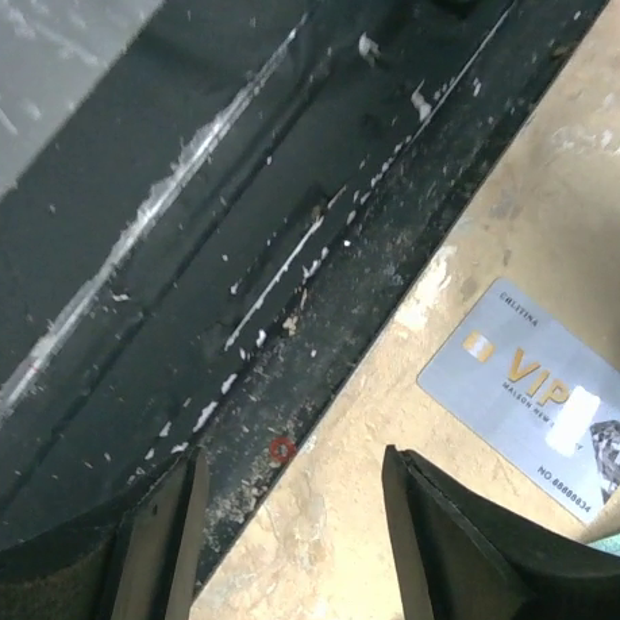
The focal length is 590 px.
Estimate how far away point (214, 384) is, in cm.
21.9
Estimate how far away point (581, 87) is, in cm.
23.8
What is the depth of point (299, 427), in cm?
22.4
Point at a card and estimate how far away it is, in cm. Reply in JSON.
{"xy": [513, 374], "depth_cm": 22.6}
